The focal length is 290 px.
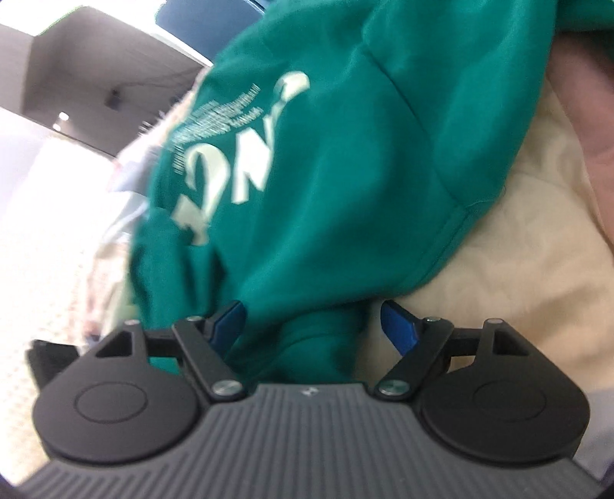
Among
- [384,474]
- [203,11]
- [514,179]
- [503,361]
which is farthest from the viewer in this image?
[203,11]

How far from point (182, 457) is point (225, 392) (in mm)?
21

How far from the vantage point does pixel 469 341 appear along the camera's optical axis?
3.26 inches

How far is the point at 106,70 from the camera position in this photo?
98.2cm

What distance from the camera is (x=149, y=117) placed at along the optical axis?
1.330m

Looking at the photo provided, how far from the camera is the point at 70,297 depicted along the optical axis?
31.45 inches

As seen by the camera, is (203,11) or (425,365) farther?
(203,11)

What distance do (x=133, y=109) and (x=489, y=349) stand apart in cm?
176.5

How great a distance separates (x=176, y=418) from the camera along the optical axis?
44mm

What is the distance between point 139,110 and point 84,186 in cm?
57.5

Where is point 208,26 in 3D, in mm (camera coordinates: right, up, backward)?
(-451, 950, -927)

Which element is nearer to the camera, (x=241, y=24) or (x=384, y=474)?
(x=384, y=474)

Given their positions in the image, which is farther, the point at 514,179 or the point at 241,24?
the point at 241,24

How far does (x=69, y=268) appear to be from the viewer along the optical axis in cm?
83.0

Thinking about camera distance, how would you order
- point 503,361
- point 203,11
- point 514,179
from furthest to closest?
1. point 203,11
2. point 514,179
3. point 503,361

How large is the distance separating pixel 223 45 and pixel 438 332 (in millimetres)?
1383

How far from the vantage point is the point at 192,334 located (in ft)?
0.269

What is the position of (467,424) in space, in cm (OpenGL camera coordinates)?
(3.1, -3.6, -4.2)

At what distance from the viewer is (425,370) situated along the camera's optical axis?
2.49 inches

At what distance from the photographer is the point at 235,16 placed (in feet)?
2.935

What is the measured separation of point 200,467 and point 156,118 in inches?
67.98

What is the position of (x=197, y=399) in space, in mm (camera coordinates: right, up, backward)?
(-25, -34, -52)
